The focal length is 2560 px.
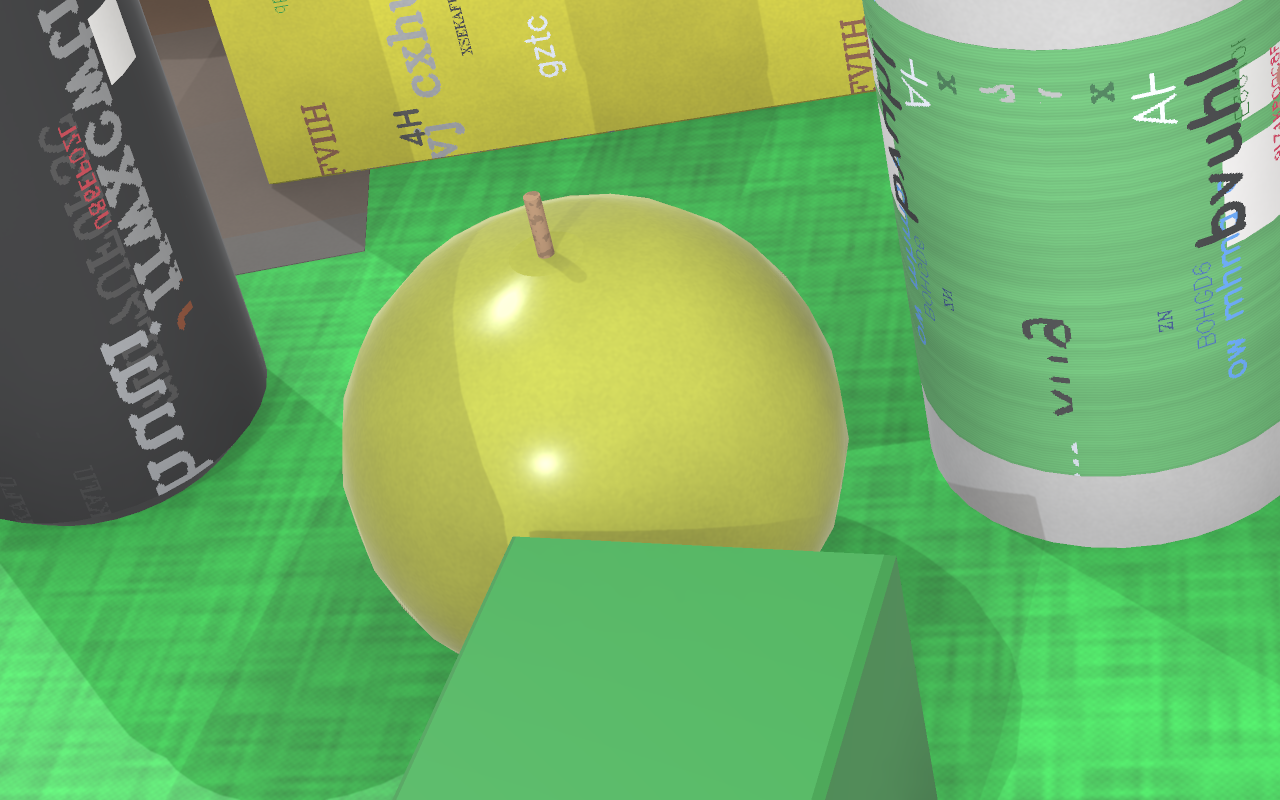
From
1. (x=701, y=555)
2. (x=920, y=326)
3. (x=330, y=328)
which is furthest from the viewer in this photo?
(x=330, y=328)

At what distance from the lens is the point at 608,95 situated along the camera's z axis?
52.6 centimetres

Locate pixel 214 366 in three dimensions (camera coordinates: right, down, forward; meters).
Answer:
(-0.075, -0.006, 0.453)

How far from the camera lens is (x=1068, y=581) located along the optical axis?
0.402 metres

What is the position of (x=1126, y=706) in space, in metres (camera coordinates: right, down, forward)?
(0.072, 0.045, 0.379)

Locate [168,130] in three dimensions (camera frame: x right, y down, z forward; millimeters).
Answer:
(-80, -46, 436)

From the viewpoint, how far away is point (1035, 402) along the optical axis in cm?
39.2

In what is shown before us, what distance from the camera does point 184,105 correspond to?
57.5cm

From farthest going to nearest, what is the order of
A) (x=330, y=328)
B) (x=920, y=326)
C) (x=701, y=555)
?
(x=330, y=328)
(x=920, y=326)
(x=701, y=555)

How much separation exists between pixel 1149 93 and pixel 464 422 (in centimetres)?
10.6

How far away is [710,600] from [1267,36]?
4.44 inches

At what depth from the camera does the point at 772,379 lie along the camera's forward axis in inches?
14.48

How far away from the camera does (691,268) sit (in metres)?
0.371

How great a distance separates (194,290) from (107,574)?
52mm

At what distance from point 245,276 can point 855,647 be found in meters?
0.228

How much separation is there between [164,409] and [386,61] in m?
0.107

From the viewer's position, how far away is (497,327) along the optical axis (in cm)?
36.4

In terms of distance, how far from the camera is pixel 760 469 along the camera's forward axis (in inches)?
14.35

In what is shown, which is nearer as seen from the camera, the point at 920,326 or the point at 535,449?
the point at 535,449

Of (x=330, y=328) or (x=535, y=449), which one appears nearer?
(x=535, y=449)

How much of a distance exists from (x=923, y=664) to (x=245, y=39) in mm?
209

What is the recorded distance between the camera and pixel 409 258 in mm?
510
